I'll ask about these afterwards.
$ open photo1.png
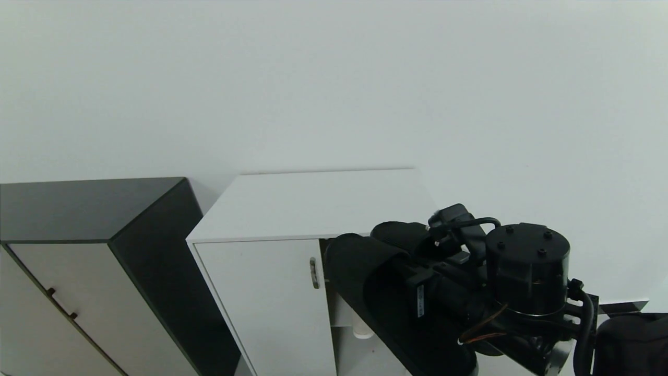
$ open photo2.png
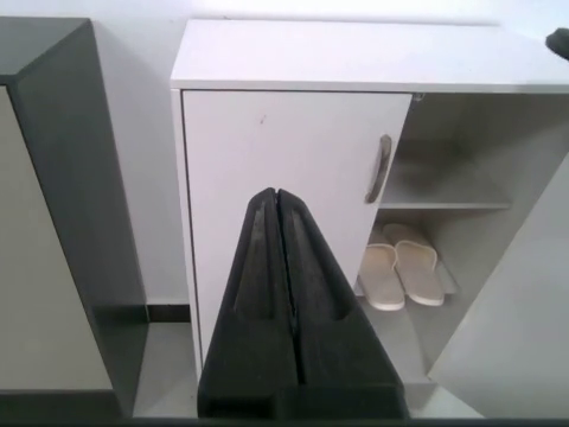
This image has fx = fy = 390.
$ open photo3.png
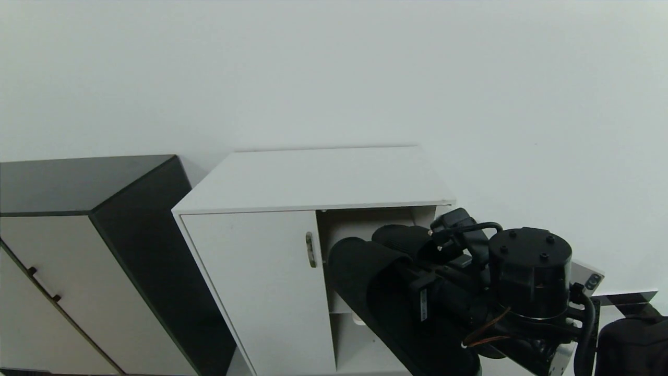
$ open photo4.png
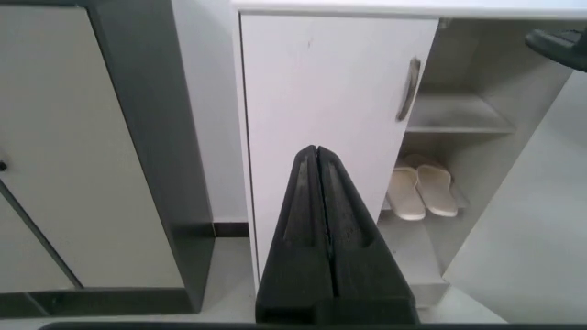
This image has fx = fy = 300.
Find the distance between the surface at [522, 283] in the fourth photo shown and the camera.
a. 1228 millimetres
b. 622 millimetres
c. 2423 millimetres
b
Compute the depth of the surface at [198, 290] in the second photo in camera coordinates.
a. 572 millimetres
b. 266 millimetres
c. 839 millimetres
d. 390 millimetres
a
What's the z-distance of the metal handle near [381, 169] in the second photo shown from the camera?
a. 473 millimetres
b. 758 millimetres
a
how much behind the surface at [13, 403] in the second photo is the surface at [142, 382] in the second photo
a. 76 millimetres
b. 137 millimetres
b
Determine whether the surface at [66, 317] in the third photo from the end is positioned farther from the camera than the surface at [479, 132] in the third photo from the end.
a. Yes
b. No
b
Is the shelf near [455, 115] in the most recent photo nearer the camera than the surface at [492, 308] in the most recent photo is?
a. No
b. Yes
b
